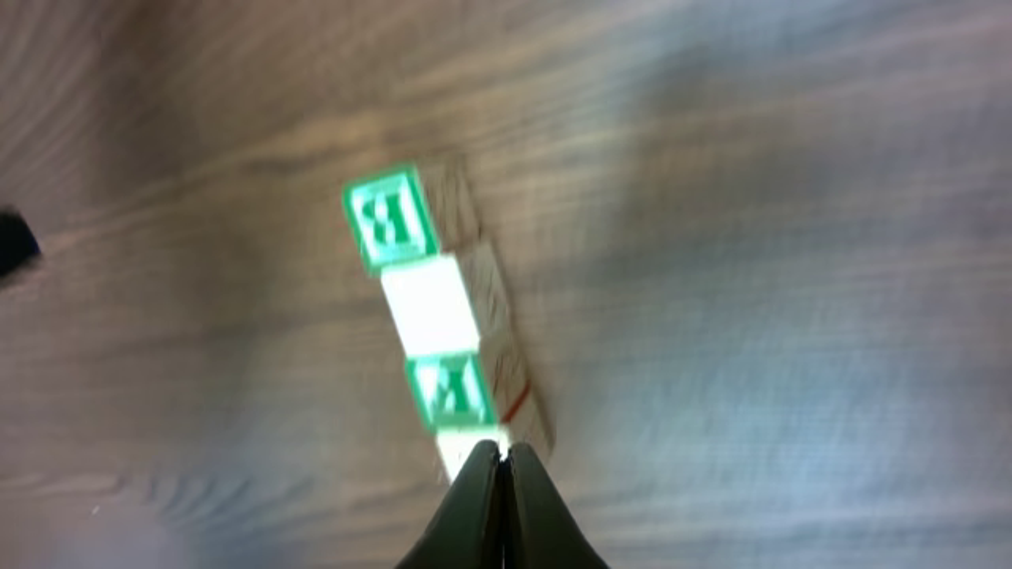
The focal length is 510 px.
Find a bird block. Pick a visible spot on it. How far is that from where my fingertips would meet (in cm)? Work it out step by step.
Where the fingertips would meet: pixel (500, 470), depth ~ 9.5 cm
Bird block: pixel (408, 207), depth ~ 15.6 cm
Forward = object depth - fingertip depth = 15.6 - 9.5 = 6.1 cm
Right of the fingertips ~ -2.8 cm
Down from the fingertips ~ -5.8 cm
Total distance = sqrt(forward**2 + right**2 + down**2) = sqrt(6.1**2 + (-2.8)**2 + (-5.8)**2) = 8.9 cm
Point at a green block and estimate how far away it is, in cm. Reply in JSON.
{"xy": [448, 381], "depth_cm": 17.2}
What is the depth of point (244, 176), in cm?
21.7
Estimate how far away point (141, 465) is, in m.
0.331
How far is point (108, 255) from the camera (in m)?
0.272
